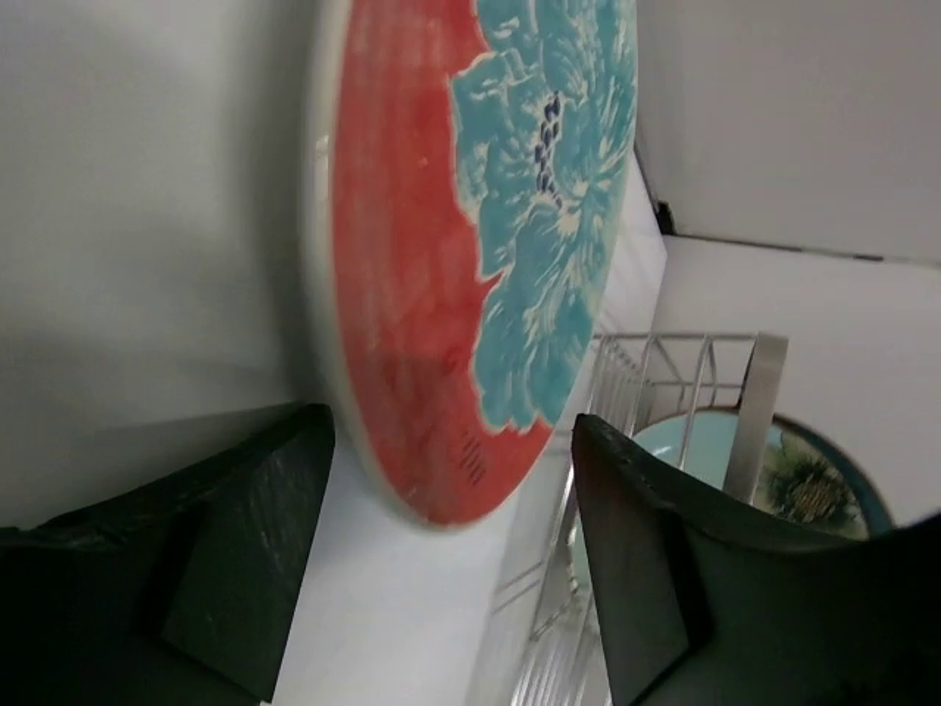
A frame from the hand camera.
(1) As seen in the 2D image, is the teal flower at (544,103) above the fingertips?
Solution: Yes
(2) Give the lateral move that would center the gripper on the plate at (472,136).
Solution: Right by 0.6 centimeters
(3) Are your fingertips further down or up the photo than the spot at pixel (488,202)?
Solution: Down
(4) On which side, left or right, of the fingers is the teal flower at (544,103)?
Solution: Right
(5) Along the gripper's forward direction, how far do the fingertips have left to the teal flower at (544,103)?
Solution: Approx. 12.0 centimeters
